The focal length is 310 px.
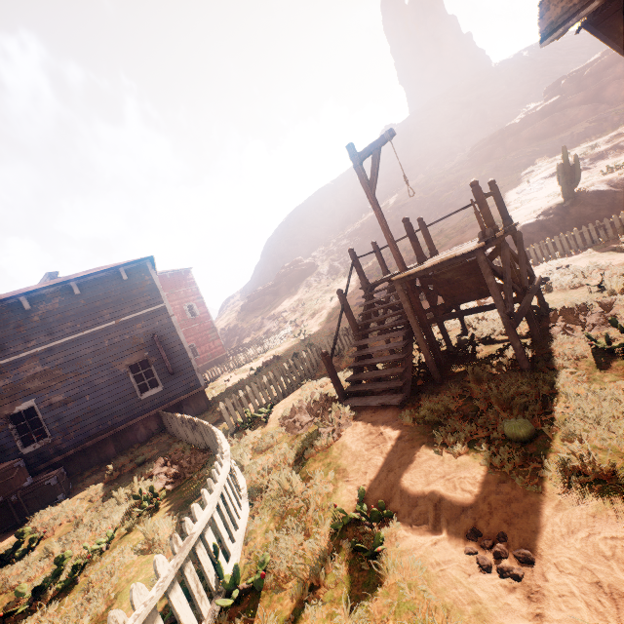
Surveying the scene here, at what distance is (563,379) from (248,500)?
5.29 metres

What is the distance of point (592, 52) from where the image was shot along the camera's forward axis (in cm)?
5225

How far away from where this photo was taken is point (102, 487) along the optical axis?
31.7 feet

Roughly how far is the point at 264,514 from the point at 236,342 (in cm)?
4400

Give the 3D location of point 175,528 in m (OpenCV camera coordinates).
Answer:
(-2.34, 3.73, 5.37)

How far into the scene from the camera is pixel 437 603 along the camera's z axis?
2572 mm

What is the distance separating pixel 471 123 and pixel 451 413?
66.6 metres

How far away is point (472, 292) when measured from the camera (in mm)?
6809

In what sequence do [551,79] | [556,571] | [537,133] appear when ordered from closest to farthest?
[556,571] → [537,133] → [551,79]

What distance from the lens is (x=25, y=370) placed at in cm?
1157

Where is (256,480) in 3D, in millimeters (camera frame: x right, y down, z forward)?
(-1045, 3190, 5918)

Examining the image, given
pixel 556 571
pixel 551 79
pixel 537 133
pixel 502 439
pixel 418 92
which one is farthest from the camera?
pixel 418 92

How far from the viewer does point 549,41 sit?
474 cm

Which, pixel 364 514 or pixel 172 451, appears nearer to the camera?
pixel 364 514

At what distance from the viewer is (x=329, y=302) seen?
3344cm

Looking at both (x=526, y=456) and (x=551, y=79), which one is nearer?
(x=526, y=456)

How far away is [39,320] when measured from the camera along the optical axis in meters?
11.9

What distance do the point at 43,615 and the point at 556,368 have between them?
869cm

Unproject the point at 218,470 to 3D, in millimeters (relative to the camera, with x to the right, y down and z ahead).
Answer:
(-1374, 2339, 4605)

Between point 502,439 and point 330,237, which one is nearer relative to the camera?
point 502,439

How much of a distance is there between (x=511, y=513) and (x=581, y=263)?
11.6 metres

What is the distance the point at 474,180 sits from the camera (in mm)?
6348

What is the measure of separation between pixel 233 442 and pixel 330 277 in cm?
4106
